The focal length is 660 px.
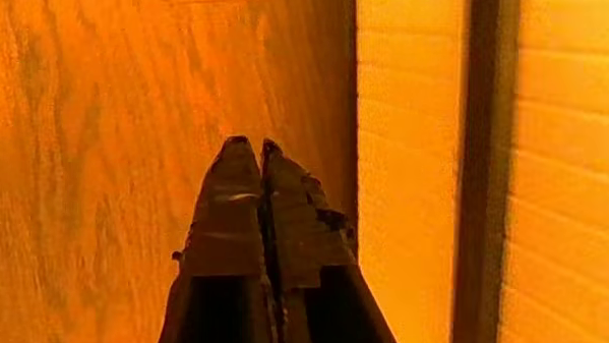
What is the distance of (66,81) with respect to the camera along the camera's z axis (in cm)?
49.3

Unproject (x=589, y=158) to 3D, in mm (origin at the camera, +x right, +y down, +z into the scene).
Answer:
(104, -4, 263)

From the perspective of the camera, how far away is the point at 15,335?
512mm

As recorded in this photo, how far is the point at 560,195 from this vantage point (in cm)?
27.8

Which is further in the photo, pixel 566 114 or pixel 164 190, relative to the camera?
pixel 164 190

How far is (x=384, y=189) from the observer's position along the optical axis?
0.418 metres

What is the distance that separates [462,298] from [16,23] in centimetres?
36.8

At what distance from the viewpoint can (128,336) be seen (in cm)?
55.4

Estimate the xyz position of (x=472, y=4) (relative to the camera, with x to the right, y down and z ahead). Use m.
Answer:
(0.071, -0.072, 0.303)

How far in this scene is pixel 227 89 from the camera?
54.5cm

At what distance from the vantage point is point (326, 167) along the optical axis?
594mm

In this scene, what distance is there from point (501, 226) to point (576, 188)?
0.149 feet

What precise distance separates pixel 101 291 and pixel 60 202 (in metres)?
0.086

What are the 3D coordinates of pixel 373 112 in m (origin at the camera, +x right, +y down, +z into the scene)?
(0.041, -0.036, 0.422)

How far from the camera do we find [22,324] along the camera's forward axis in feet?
1.684

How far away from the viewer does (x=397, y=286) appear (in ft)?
1.346

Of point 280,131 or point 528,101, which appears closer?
point 528,101

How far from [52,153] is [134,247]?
106 mm

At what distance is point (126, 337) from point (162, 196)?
0.130 meters

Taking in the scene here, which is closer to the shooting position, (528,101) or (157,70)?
(528,101)

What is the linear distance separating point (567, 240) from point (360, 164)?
186 millimetres
